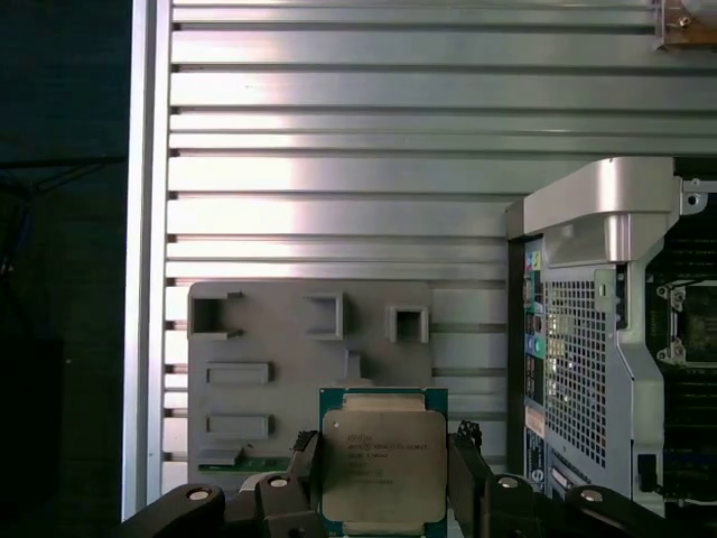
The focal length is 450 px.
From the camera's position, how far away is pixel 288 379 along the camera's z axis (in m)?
0.395

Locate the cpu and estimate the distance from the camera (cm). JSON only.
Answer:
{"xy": [381, 443], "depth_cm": 15.2}

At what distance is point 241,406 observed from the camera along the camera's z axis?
39.4 centimetres

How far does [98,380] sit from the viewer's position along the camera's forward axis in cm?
123.1

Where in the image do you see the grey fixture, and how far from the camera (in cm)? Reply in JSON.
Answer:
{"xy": [281, 337], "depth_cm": 39.6}

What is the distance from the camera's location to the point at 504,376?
0.399 metres

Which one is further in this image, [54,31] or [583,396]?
[54,31]

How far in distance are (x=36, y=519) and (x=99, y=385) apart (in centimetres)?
41.0

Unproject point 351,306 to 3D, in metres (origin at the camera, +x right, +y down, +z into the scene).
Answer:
(-0.005, 0.028, 0.397)

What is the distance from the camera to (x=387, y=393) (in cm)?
16.8

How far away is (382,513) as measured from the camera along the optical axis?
5.94 inches

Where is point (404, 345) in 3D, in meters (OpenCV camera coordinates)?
(0.043, 0.063, 0.396)

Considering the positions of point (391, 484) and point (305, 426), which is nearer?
point (391, 484)

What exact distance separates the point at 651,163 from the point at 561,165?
0.587 feet

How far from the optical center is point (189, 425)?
0.394 m

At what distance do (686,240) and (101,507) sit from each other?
146.5 cm

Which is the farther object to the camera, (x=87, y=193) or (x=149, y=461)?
(x=87, y=193)

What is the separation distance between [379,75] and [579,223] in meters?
0.234

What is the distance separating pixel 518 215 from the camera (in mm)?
360

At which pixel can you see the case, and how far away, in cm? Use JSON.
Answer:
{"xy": [583, 337], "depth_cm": 28.5}
